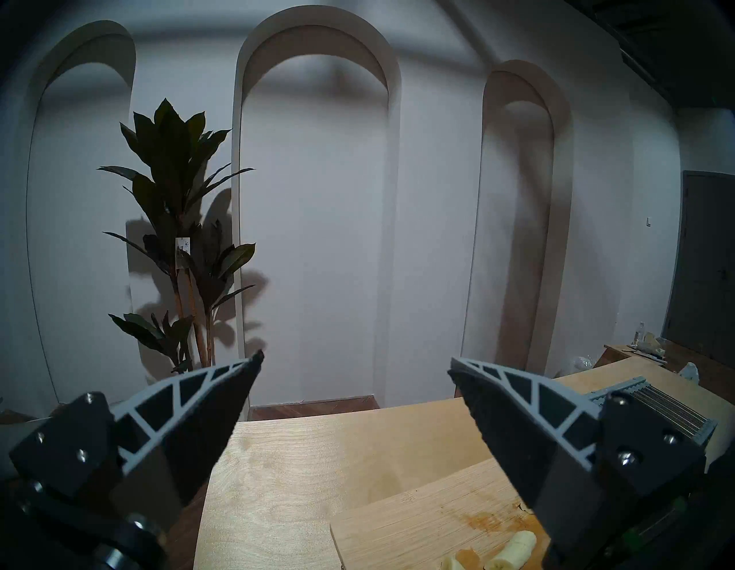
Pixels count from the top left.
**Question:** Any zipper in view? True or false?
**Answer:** false

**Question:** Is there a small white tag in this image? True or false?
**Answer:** true

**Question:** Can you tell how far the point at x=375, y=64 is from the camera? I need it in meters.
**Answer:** 1.44 m

